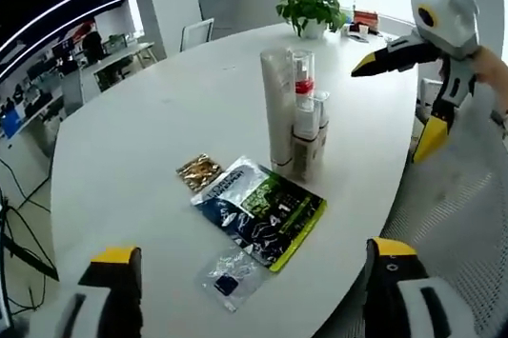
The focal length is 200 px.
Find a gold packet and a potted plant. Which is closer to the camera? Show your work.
Gold packet: pixel (198, 171), depth ≈ 32.8 cm
Potted plant: pixel (310, 9), depth ≈ 78.9 cm
Comparison: 32.8 < 78.9
Closer to the camera: gold packet
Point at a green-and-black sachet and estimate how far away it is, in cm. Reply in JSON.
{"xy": [262, 209], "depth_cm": 25.8}
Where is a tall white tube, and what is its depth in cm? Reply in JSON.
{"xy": [276, 105], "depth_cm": 20.9}
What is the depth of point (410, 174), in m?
0.254
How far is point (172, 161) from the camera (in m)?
0.357
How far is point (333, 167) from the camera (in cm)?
29.6
